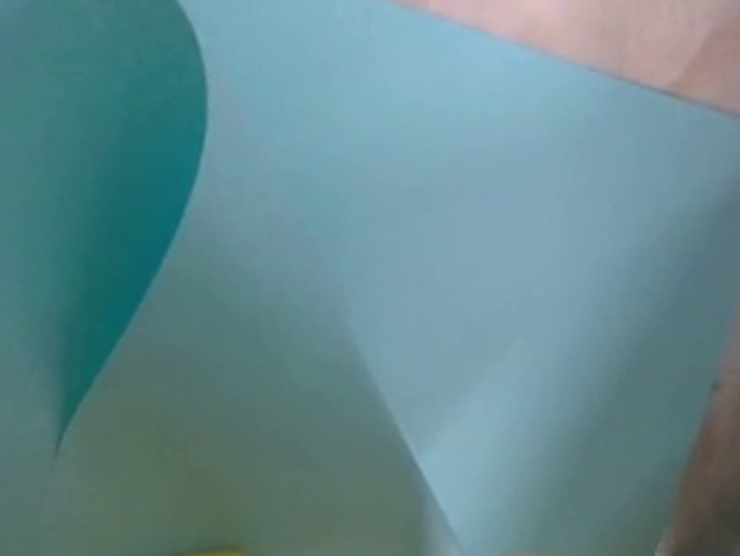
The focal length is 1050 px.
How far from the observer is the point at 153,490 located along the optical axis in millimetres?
86

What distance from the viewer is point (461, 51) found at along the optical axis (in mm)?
96

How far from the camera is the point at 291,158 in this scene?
0.086 m

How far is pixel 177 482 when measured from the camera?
0.286 ft

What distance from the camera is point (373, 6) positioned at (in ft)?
0.287

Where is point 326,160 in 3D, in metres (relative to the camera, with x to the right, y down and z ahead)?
(-0.004, -0.010, 0.088)

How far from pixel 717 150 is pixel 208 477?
0.254 ft

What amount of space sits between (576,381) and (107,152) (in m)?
0.067

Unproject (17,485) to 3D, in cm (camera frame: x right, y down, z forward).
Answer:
(-2.6, 1.5, 7.8)

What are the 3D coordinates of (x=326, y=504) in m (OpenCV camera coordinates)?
(-0.004, 0.021, 0.099)

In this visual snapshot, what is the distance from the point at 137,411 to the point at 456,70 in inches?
1.64

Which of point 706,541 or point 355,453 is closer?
point 355,453

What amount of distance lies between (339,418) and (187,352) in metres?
0.019

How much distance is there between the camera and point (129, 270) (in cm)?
7.9

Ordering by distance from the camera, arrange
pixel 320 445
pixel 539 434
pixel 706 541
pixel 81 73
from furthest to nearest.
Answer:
1. pixel 706 541
2. pixel 539 434
3. pixel 320 445
4. pixel 81 73

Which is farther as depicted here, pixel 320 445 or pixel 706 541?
pixel 706 541

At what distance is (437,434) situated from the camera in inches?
4.26

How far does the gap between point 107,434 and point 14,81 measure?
2.8 centimetres

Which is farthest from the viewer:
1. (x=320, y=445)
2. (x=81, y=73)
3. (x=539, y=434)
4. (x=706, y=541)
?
(x=706, y=541)

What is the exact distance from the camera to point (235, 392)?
0.089 meters

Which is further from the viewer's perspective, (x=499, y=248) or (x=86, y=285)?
(x=499, y=248)

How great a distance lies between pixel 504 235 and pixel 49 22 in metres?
0.053

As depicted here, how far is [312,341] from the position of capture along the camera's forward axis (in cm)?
9.3
